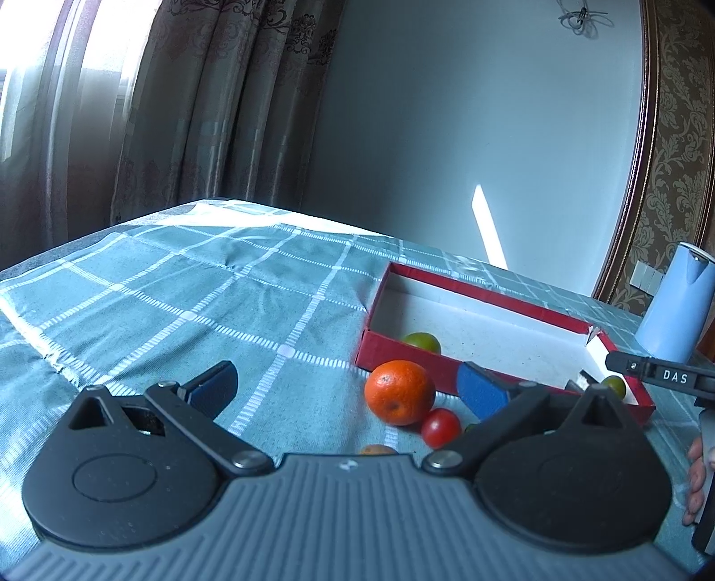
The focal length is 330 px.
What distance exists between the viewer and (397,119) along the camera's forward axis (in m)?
1.15

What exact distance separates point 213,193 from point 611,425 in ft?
3.30

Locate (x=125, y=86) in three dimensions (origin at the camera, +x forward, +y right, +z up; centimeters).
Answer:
(54.5, -52.1, 46.1)

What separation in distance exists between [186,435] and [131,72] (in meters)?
0.84

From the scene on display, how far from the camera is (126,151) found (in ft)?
1.99

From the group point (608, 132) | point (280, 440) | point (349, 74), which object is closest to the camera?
point (280, 440)

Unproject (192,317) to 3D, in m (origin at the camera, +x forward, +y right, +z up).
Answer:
(0.259, -0.131, -0.029)

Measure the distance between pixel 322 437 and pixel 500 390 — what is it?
11.7 centimetres

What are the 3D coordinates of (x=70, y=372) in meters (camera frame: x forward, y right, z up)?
(0.154, -0.180, -0.058)

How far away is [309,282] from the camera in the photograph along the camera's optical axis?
1.244 feet

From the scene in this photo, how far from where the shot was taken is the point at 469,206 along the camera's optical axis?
1135mm

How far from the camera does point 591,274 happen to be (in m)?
0.97

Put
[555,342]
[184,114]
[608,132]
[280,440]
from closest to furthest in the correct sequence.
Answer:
[280,440], [555,342], [184,114], [608,132]

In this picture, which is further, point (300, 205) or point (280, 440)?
point (300, 205)

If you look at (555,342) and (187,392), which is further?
(555,342)

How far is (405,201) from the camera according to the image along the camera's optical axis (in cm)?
122.6

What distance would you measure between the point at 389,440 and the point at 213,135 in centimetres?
86.3

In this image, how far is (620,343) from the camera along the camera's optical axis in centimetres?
43.9

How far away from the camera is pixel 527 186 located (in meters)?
1.03

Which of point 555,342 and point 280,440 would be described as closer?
point 280,440

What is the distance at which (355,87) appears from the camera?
1.17 m

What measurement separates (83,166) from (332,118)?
96.5cm

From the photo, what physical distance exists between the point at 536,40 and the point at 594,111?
0.35 m
